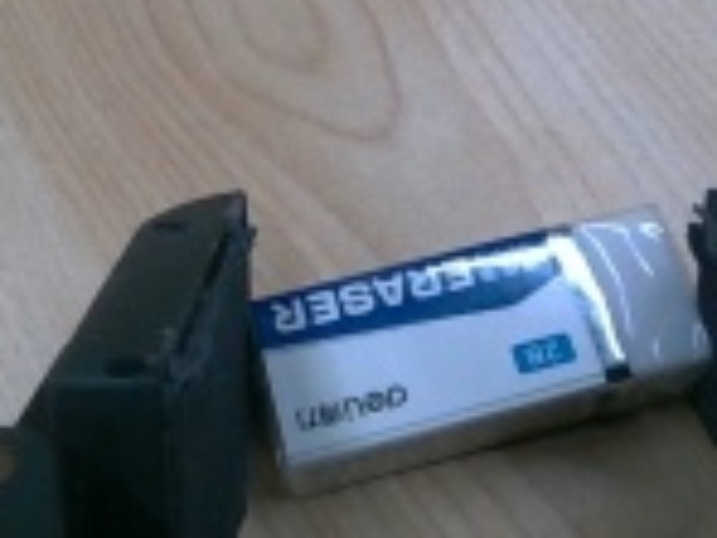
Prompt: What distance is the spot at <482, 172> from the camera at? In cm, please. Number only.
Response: 12.2

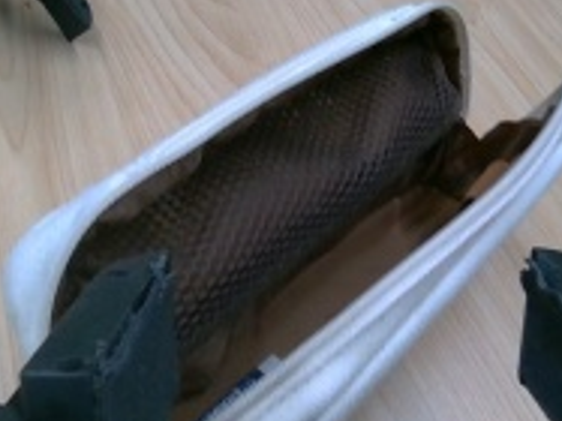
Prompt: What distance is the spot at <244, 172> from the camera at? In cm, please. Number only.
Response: 20.9

